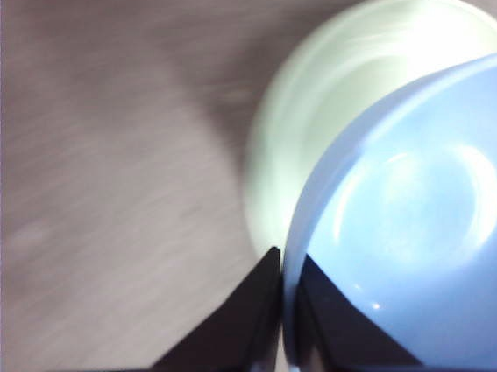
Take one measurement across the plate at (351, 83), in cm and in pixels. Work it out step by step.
Physical span ≈ 16.6 cm
Opposite edges: (243, 188), (460, 1)
Span in the image = √((460 - 243)² + (188 - 1)²) = 286 px
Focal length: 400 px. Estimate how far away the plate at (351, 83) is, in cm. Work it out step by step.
Distance = focal length · physical span / span in the image = 400 · 16.6 / 286 = 23.2 cm
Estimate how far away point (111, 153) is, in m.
0.212
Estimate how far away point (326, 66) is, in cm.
23.0
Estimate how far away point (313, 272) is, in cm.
10.2
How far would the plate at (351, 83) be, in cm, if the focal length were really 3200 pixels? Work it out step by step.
Distance = focal length · physical span / span in the image = 3200 · 16.6 / 286 = 185.7 cm
